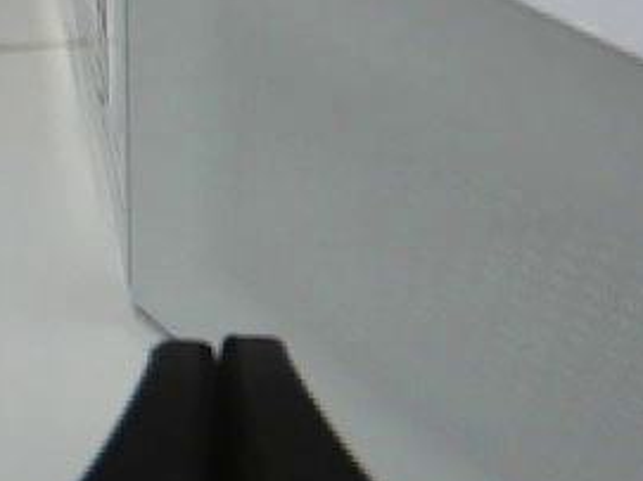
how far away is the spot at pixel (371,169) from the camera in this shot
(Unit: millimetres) ~371 millimetres
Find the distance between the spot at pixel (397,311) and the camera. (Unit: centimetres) ~39.5 centimetres
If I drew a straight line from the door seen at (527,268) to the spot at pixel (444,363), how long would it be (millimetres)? ~60 millimetres
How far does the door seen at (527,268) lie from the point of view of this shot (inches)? ~13.5 inches
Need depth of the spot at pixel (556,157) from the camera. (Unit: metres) ~0.318 metres
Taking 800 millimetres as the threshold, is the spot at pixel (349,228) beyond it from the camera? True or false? false
